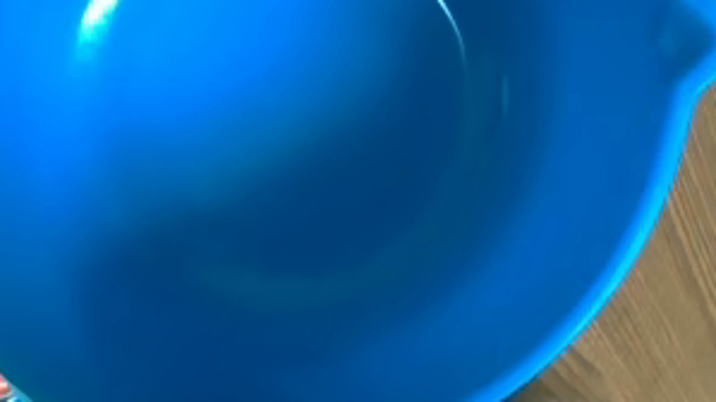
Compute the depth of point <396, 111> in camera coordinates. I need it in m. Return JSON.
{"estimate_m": 0.115}

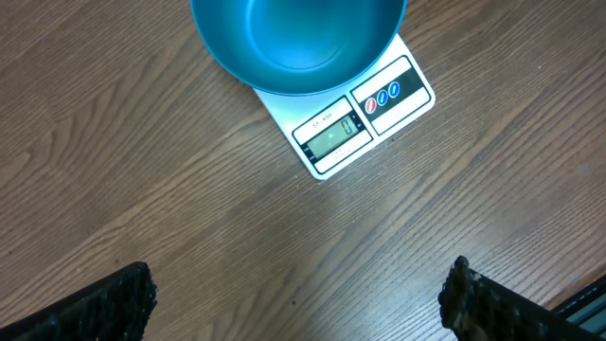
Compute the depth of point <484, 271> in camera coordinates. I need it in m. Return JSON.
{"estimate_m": 0.339}

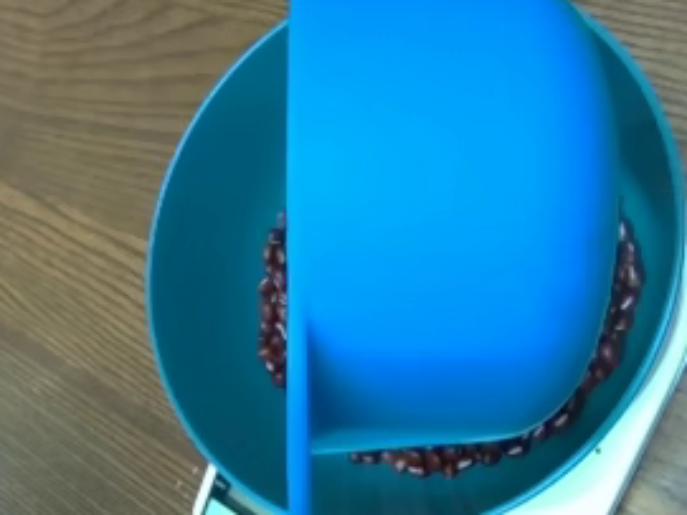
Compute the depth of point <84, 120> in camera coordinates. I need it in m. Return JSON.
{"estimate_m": 0.456}

